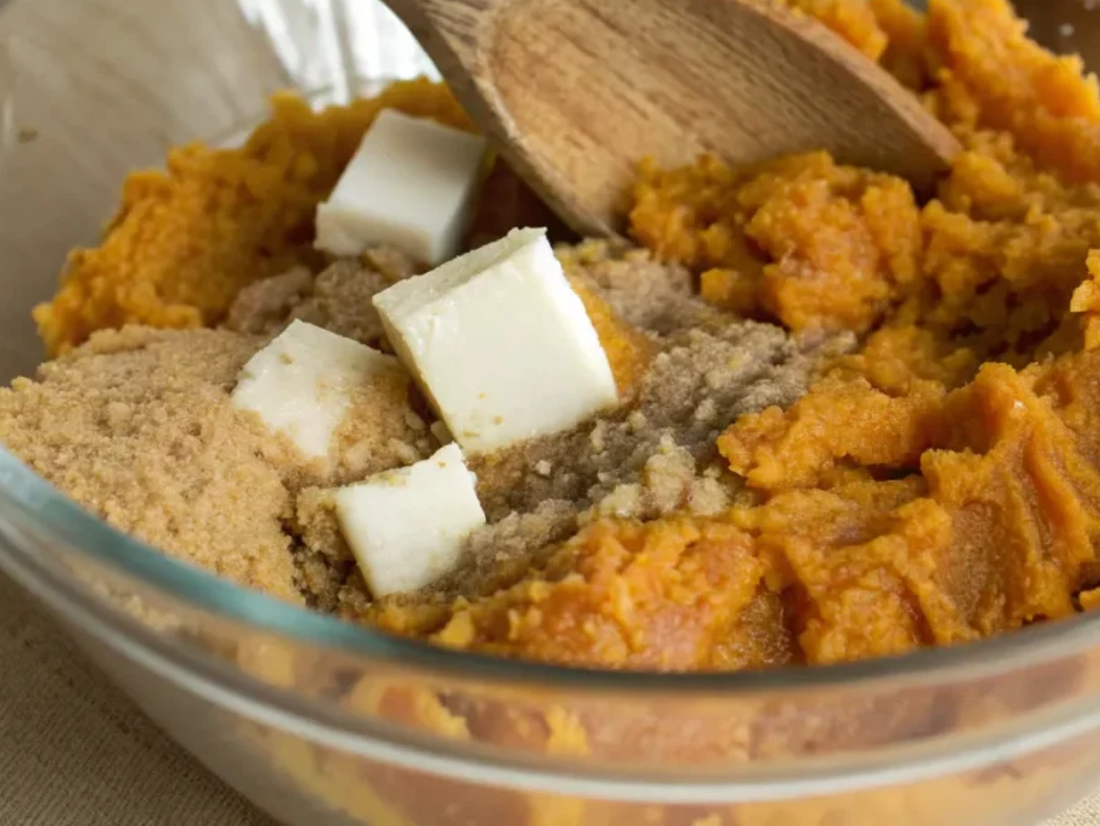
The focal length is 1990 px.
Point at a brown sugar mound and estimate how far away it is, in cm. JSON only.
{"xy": [198, 454], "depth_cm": 28.3}
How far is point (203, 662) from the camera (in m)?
0.239
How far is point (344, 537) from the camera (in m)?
0.285
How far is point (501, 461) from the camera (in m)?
0.301
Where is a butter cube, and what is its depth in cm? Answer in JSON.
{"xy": [500, 344], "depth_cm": 29.4}
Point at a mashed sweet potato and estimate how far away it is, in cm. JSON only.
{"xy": [908, 442], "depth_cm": 29.4}
